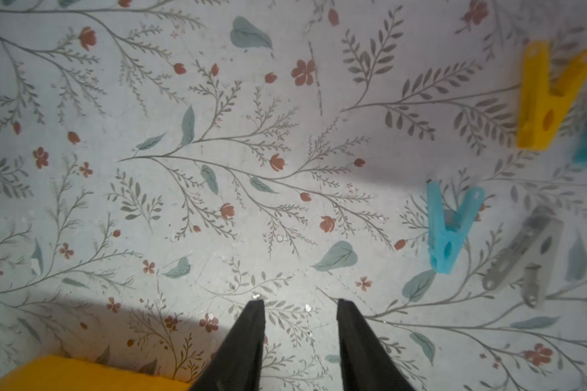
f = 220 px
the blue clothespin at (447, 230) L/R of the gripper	Right.
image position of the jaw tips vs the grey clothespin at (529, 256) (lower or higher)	Lower.
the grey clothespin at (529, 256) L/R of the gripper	Right.
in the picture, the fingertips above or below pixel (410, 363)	Above.
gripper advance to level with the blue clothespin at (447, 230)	5.7 centimeters.
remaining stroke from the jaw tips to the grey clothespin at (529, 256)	4.3 centimeters.
